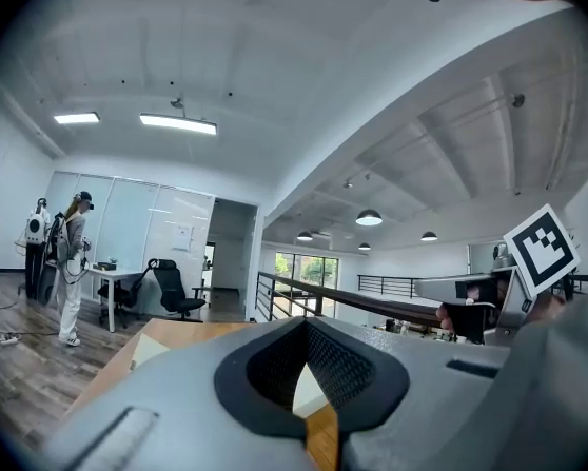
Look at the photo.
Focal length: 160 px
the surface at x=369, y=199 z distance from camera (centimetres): 457
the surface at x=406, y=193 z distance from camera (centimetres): 394
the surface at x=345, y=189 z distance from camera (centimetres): 420
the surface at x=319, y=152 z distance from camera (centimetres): 153
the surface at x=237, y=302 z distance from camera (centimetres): 407
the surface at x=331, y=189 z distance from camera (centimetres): 428
